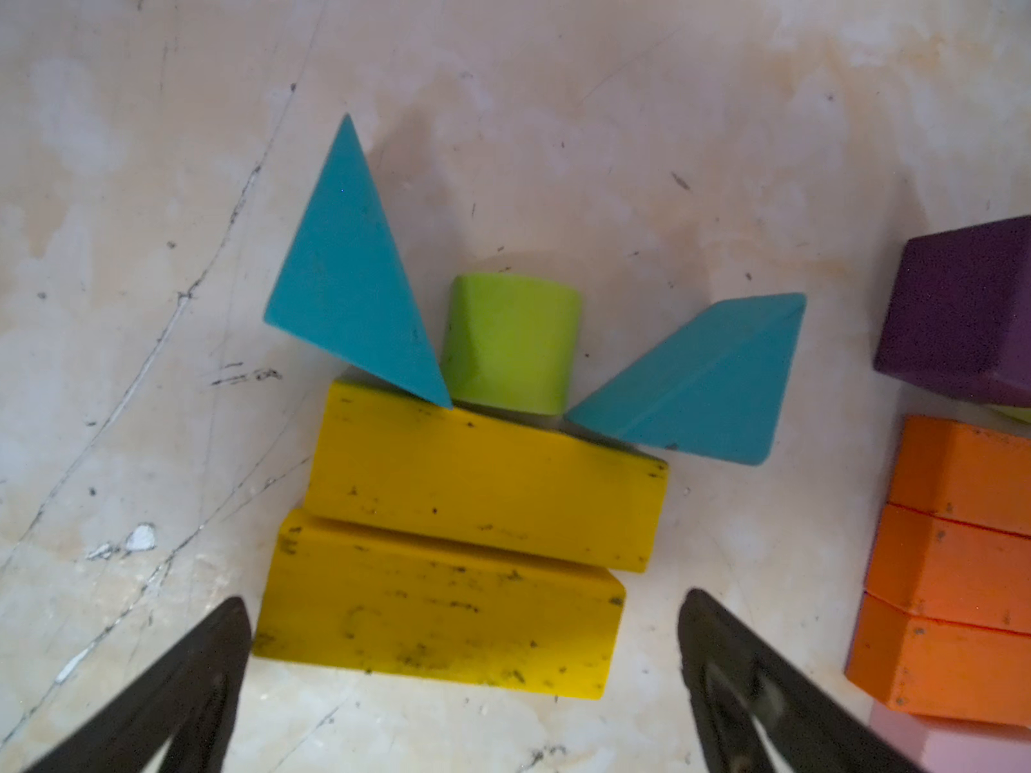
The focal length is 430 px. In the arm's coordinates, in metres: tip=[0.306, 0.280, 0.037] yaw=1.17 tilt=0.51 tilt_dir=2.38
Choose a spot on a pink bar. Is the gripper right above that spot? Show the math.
Pink bar: pixel (964, 743)
Spot straight below the gripper: (448, 603)
Gap right in the image ≈ 0.172 m
Gap up in the image ≈ -0.058 m
Image right, in the arm's axes = (cos(yaw), sin(yaw)) = (cos(1.17), sin(1.17)) = (0.390, 0.921)
Image up, in the arm's axes = (-sin(yaw), cos(yaw)) = (-0.921, 0.390)
Move = gap right × image right + gap up × image up = 0.172 × (0.390, 0.921) + (-0.058) × (-0.921, 0.390) = (0.120, 0.136) m
New position = tip + move = (0.306, 0.280) + (0.120, 0.136) = (0.426, 0.416) m
Length of the move = √(0.120² + 0.136²) = 0.181 m
Lined up (within 0.02 m)? 0.181 ≥ 0.02, so no
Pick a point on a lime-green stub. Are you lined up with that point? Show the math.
Lime-green stub: pixel (508, 342)
Spot straight below the gripper: (448, 603)
Gap right in the image ≈ 0.014 m
Gap up in the image ≈ 0.059 m
Image right, in the arm's axes = (cos(yaw), sin(yaw)) = (cos(1.17), sin(1.17)) = (0.390, 0.921)
Image up, in the arm's axes = (-sin(yaw), cos(yaw)) = (-0.921, 0.390)
Move = gap right × image right + gap up × image up = 0.014 × (0.390, 0.921) + 0.059 × (-0.921, 0.390) = (-0.049, 0.036) m
New position = tip + move = (0.306, 0.280) + (-0.049, 0.036) = (0.257, 0.316) m
Length of the move = √((-0.049)² + 0.036²) = 0.061 m
Lined up (within 0.02 m)? 0.061 ≥ 0.02, so no
